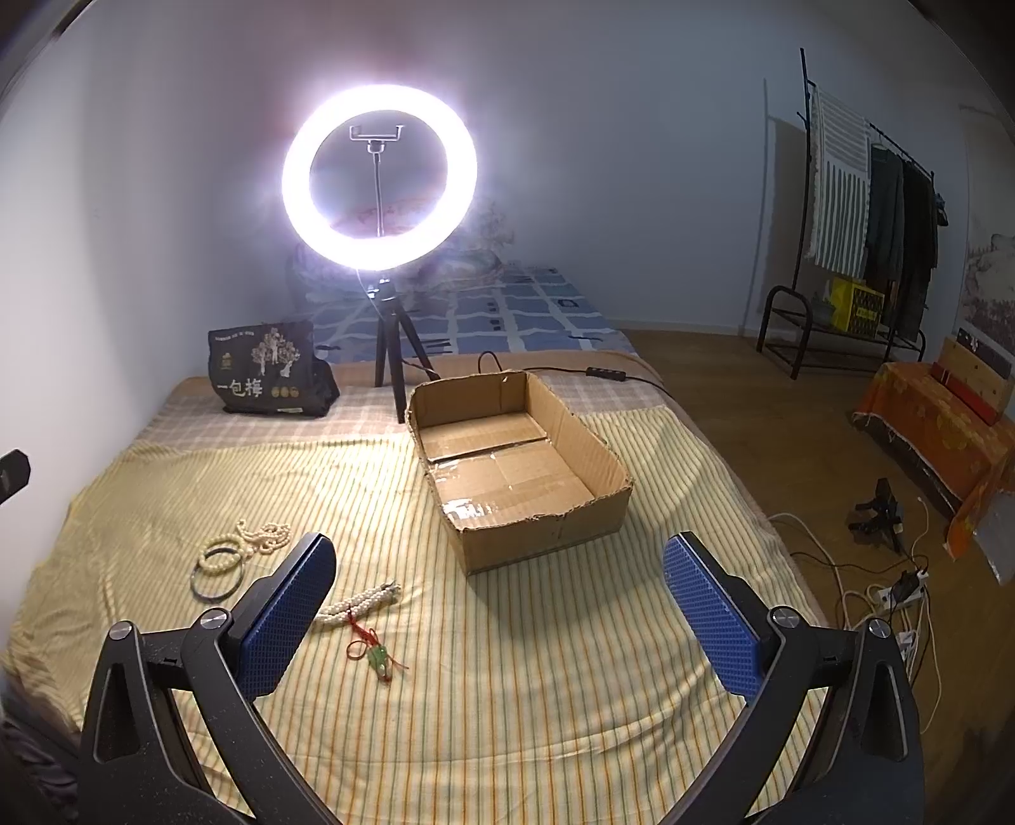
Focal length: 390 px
After turning this image 90 degrees to the right, is the clothes rack at (801,344) in the bottom or top half?

bottom

Using clock directions with 12 straight ahead, is the clothes rack at (801,344) nearer 9 o'clock or 3 o'clock for someone behind the camera facing the same way?

3 o'clock

If this image were projected onto a see-through screen, is the dark bag at (262,368) on the left or right for viewers behind the screen?

right

